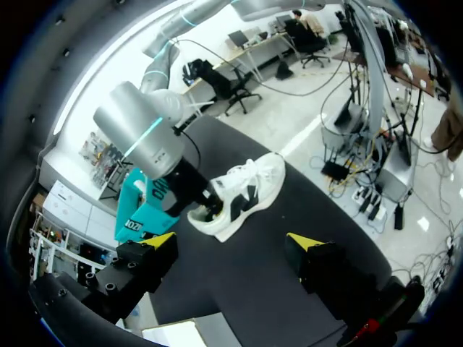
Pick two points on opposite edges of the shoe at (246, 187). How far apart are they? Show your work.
Real size: about 28.3 cm
Edge pixels: (196, 228), (283, 159)
Apparent size = sqrt((283 - 196)^2 + (228 - 159)^2) = 111 px
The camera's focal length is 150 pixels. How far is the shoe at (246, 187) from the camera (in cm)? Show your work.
Distance from the camera = focal length * real size / apparent size = 150 * 28.3 / 111 = 38.2 cm
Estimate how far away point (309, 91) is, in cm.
173.2
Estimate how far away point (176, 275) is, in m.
0.406
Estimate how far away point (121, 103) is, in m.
0.170
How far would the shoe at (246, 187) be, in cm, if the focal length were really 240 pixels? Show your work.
Distance from the camera = focal length * real size / apparent size = 240 * 28.3 / 111 = 61.2 cm
